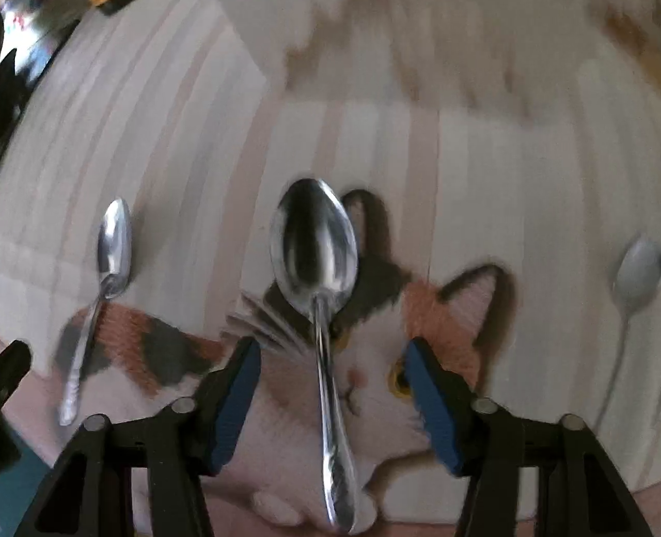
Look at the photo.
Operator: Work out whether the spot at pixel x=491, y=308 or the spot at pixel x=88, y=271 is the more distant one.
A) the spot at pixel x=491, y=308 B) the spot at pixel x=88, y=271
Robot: B
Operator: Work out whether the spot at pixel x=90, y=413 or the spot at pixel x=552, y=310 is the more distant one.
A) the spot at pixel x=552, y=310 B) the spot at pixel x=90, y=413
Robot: B
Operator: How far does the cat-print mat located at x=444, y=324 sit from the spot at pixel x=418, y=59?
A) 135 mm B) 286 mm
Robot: A
